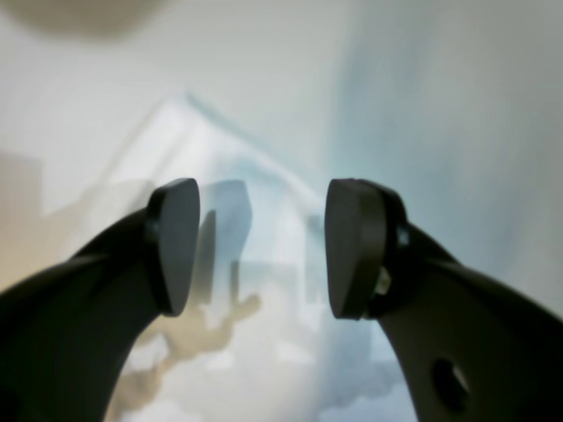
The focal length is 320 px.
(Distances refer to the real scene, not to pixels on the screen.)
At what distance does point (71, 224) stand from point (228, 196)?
7.6cm

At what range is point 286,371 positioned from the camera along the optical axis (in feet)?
0.60

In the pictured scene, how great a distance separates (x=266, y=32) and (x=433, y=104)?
0.12m

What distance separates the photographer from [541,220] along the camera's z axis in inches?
9.56

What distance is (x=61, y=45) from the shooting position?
148mm

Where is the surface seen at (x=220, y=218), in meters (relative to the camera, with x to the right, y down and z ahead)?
(-0.032, 0.004, 0.171)

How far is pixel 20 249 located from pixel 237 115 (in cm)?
12.1

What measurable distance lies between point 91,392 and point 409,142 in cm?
20.2

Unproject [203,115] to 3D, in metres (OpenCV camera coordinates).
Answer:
(-0.040, -0.049, 0.168)

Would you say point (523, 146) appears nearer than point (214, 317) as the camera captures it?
No

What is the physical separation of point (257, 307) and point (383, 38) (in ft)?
0.58

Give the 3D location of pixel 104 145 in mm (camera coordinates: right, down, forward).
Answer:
(-85, -32, 154)

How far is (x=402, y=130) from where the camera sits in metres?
0.20

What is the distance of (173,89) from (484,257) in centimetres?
22.5

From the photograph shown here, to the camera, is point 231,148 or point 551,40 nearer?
point 231,148

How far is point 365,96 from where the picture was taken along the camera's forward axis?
196 millimetres

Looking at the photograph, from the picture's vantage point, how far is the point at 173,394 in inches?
6.48

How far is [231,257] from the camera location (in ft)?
0.57

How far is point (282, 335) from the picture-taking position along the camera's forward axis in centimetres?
18.3

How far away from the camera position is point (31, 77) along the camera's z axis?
145 mm

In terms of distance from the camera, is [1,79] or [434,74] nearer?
[1,79]
